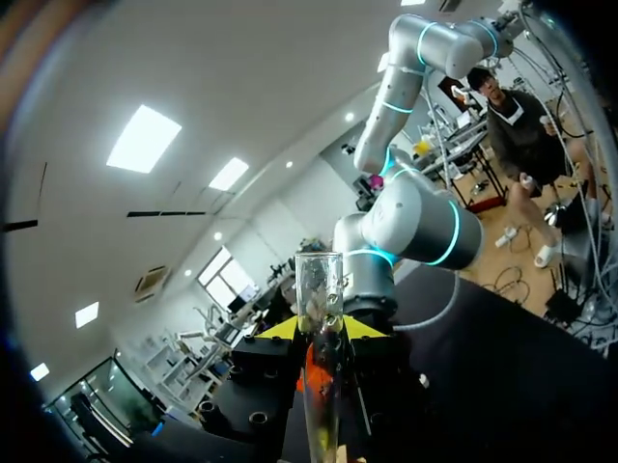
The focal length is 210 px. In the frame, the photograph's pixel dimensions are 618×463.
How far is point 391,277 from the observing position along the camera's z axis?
29.2 cm

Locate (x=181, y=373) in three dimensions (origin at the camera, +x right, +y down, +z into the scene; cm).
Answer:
(-295.9, 282.5, 294.3)

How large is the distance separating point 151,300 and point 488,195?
6.826 m

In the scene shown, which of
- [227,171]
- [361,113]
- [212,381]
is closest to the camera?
[227,171]

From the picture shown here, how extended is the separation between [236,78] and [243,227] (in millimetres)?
4274

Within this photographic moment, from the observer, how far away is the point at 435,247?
0.776 feet

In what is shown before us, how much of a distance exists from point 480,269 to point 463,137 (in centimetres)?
228.7

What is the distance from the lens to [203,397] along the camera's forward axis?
2.849 meters

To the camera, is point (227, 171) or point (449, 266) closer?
point (449, 266)

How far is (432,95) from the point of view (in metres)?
4.311

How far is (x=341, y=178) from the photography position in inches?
205.42

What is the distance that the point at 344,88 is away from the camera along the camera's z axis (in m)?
2.906

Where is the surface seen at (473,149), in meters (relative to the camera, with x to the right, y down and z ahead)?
(1.413, -0.844, 1.348)

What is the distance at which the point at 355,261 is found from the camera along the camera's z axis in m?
0.294

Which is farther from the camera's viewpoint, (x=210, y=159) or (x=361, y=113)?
(x=361, y=113)

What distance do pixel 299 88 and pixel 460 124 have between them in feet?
8.913

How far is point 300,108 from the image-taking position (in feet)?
8.902

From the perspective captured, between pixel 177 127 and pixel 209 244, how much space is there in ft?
11.552

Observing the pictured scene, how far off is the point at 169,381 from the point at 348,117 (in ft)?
23.141

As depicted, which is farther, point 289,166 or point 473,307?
point 289,166

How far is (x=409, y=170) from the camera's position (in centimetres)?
45.6

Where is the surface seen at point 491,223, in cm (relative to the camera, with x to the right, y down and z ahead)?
(172.9, -18.6, 151.7)

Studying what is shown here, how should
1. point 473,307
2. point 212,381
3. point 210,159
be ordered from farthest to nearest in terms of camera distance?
1. point 212,381
2. point 210,159
3. point 473,307
